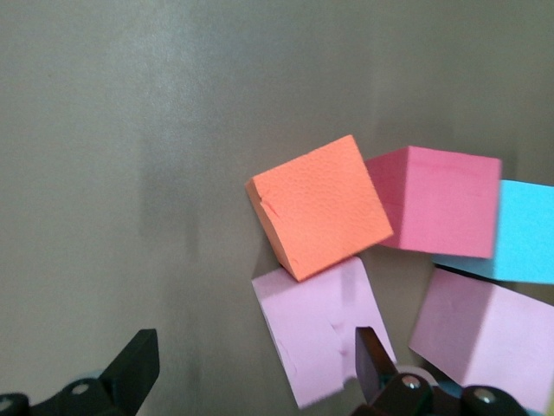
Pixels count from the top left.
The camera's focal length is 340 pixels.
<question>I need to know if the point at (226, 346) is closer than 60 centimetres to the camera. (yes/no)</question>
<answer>yes</answer>
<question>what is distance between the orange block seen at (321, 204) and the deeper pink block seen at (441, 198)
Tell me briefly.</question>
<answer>Just about 7.3 centimetres.</answer>
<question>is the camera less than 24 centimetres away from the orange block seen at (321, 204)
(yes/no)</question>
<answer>yes</answer>
